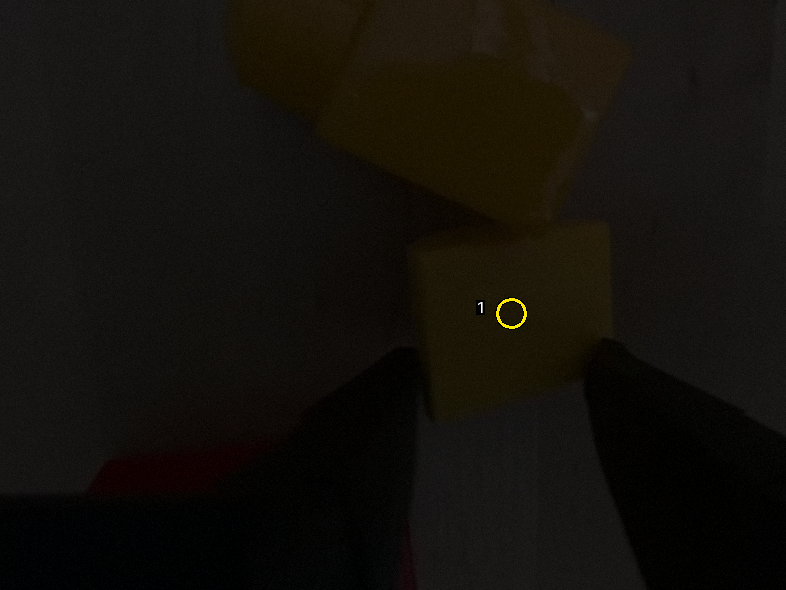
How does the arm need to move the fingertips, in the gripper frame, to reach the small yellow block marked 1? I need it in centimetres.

0.0 centimetres right, 1.4 centimetres up and 0.6 centimetres back

